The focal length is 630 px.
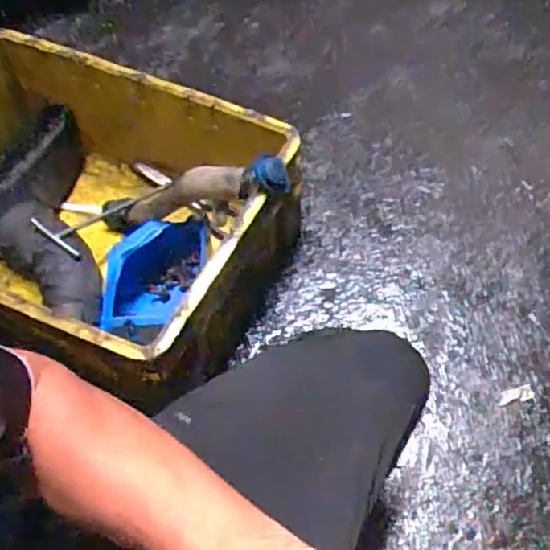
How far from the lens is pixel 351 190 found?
1237mm

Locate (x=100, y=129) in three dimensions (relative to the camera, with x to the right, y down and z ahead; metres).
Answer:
(-0.304, -0.253, 1.130)

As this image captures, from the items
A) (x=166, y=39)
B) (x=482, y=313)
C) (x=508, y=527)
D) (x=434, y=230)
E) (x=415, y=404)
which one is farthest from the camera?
(x=166, y=39)

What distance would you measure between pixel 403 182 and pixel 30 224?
27.00 inches

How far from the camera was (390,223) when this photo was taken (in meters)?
1.128

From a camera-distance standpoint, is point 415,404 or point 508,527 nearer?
point 415,404

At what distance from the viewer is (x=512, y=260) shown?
1.060m

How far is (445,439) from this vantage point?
876 millimetres

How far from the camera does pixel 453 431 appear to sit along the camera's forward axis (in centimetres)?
88.3

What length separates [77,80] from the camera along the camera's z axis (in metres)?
1.064

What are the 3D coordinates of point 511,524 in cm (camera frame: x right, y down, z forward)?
(31.5, 33.2, 80.3)

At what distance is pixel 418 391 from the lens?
2.139 feet

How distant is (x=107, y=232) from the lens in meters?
1.081

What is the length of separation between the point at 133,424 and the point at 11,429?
7.2 cm

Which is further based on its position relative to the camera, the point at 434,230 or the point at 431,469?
the point at 434,230

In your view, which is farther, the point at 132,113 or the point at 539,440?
the point at 132,113

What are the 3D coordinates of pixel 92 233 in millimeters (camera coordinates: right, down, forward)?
(-308, -69, 1083)

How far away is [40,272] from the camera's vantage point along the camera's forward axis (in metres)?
0.942

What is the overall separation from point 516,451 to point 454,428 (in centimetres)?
9.1

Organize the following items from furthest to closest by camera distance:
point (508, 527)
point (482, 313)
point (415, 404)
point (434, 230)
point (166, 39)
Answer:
point (166, 39) > point (434, 230) > point (482, 313) > point (508, 527) > point (415, 404)

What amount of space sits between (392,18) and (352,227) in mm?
522

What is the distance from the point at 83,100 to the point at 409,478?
2.636 feet

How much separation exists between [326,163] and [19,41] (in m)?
0.577
